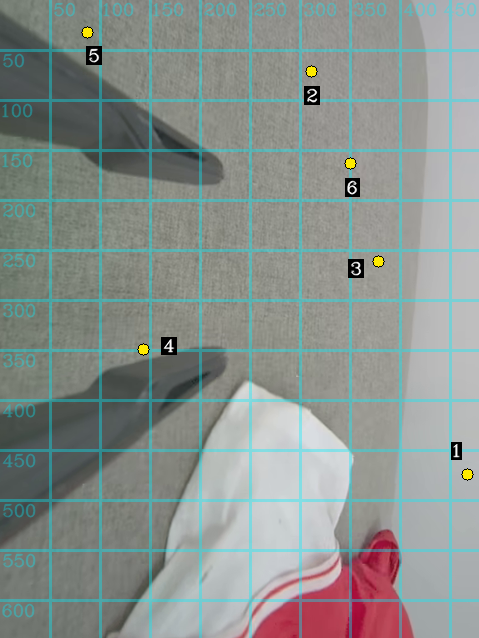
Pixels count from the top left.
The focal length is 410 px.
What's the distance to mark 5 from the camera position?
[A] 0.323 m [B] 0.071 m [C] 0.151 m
C
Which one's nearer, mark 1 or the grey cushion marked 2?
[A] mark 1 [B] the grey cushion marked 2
B
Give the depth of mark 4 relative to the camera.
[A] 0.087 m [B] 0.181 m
B
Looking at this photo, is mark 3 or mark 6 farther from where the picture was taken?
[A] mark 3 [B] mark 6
A
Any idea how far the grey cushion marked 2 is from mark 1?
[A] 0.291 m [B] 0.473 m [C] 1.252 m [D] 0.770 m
B
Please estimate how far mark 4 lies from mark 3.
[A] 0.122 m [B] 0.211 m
B
